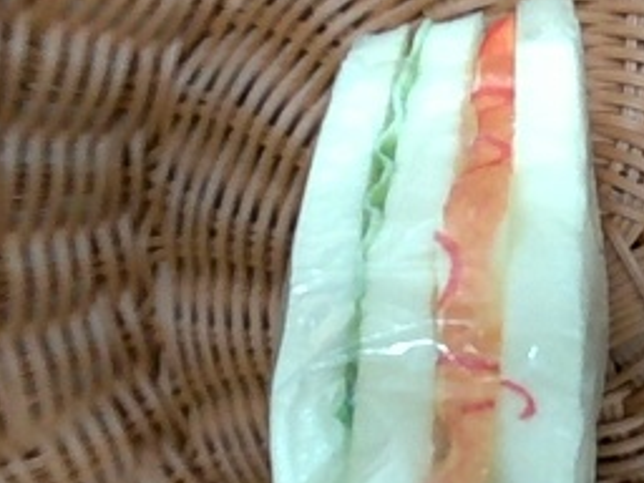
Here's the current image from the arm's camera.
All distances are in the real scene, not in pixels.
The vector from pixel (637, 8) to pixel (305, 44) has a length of 3.0 inches.
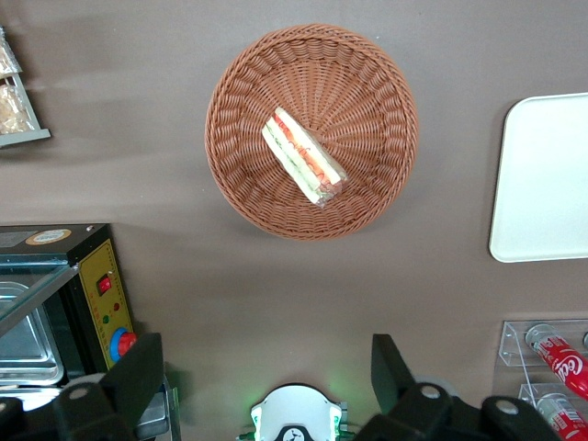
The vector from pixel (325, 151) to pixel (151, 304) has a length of 16.9 inches.
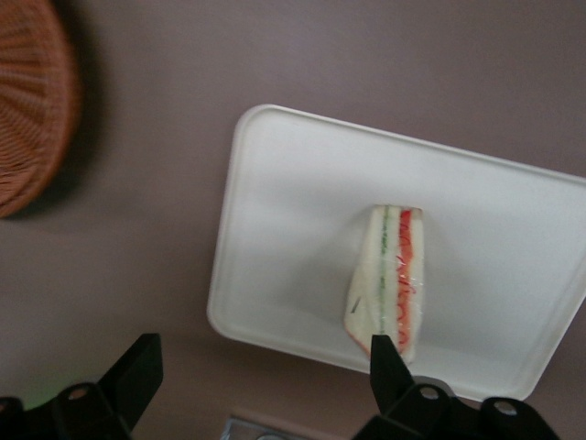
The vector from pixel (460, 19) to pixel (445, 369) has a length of 14.0 inches.
